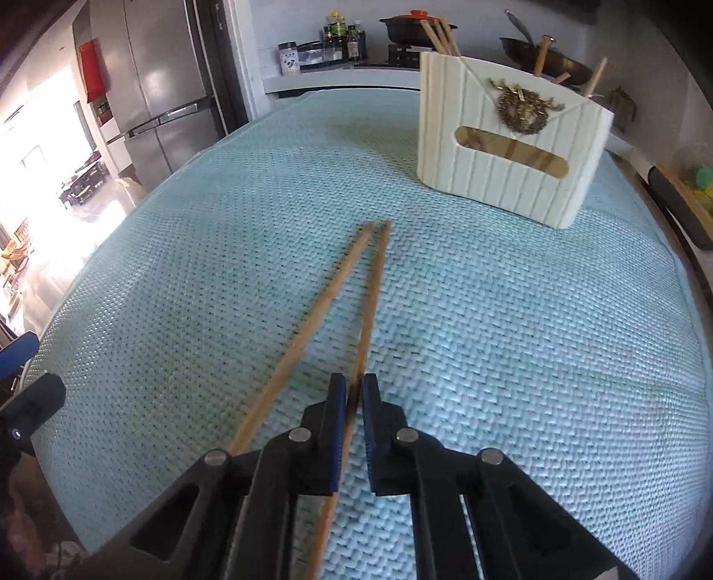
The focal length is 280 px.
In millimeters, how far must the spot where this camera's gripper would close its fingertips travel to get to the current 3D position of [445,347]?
51

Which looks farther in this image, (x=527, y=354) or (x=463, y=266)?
(x=463, y=266)

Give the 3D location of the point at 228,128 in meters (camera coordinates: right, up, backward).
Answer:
(-0.392, 0.571, -0.664)

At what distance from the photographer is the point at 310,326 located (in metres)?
0.150

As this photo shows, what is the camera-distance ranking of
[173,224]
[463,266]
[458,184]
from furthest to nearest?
[173,224], [458,184], [463,266]

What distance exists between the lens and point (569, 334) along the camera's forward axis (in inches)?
5.24

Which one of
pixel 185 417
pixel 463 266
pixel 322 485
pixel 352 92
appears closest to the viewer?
pixel 322 485

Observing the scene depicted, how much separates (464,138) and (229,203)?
0.734 feet

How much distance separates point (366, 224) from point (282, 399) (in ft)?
0.449

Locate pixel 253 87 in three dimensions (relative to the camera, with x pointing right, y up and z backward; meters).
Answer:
(-0.279, 0.628, -0.550)

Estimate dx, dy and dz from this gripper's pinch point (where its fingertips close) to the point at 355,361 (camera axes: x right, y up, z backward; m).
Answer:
(0.001, 0.010, -0.006)

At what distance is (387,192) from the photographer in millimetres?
225

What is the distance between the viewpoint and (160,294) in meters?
0.178

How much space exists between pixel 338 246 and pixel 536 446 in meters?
0.174

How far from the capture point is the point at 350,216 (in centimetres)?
20.6

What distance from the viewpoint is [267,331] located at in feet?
0.494

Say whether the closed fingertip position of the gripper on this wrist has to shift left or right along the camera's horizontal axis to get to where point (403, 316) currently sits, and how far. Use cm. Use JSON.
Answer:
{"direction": "right", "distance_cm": 2.7}

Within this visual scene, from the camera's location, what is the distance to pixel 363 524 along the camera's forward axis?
9.0cm

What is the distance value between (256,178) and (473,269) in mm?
240

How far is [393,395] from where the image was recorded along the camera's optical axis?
0.408ft

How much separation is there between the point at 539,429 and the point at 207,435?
17.0 centimetres

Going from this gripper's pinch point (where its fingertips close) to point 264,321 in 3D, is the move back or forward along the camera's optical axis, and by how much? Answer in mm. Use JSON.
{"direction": "forward", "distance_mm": 26}

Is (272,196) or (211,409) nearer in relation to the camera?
(211,409)

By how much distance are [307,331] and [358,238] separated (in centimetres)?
8.1

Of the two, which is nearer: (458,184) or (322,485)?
(322,485)

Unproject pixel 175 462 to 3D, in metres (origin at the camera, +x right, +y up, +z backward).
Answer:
(-0.094, -0.082, -0.106)

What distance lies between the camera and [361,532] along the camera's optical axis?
0.088m
